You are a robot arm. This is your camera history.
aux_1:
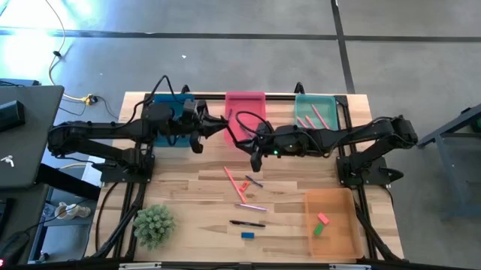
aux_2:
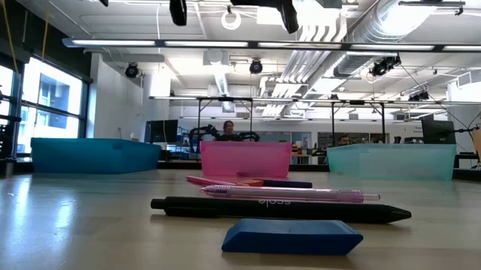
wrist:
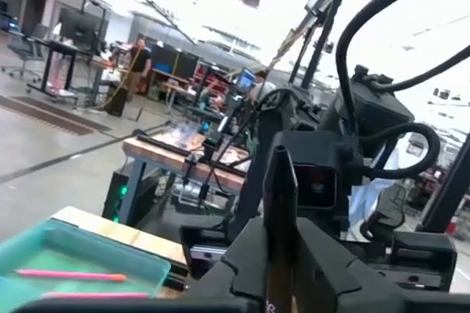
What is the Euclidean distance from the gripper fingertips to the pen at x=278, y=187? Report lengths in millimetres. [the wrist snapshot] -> 25 mm
